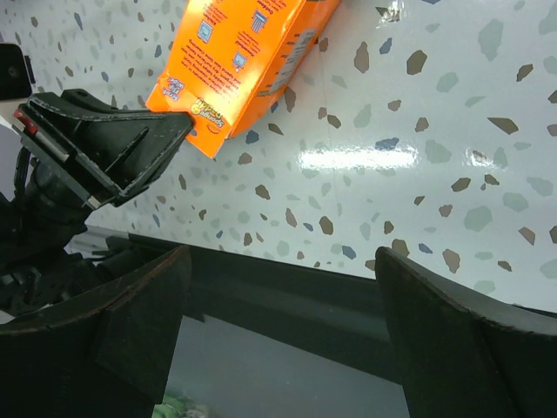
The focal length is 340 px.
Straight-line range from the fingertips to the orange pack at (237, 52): 152 mm.
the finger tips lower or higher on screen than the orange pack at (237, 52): Lower.
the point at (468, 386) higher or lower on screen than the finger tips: Lower.
